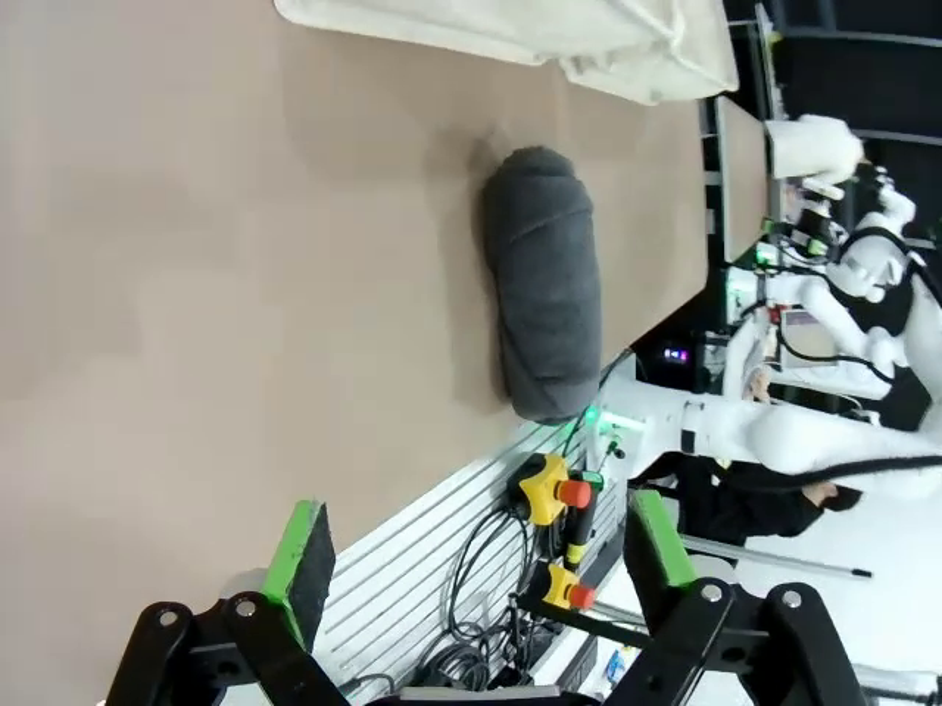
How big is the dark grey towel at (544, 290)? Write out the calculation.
Real size ~ 20.2 cm
Edge pixels: (529, 149), (559, 421)
Size in the image = sqrt((559 - 529)**2 + (421 - 149)**2) = 274 px
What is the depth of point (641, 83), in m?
0.512
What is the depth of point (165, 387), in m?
0.218
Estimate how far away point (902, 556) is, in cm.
256.0
